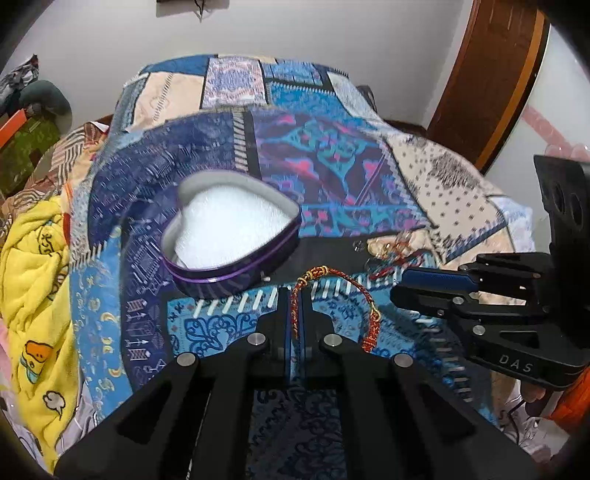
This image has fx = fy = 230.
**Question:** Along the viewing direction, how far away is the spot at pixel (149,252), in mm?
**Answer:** 157 millimeters

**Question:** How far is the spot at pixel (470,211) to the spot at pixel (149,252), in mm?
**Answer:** 354 millimeters

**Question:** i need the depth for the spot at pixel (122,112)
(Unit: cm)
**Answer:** 34.6 centimeters

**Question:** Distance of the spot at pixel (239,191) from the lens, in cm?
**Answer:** 17.8 centimeters

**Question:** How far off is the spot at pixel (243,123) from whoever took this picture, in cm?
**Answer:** 25.8 centimeters

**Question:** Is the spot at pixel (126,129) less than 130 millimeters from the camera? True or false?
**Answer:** False

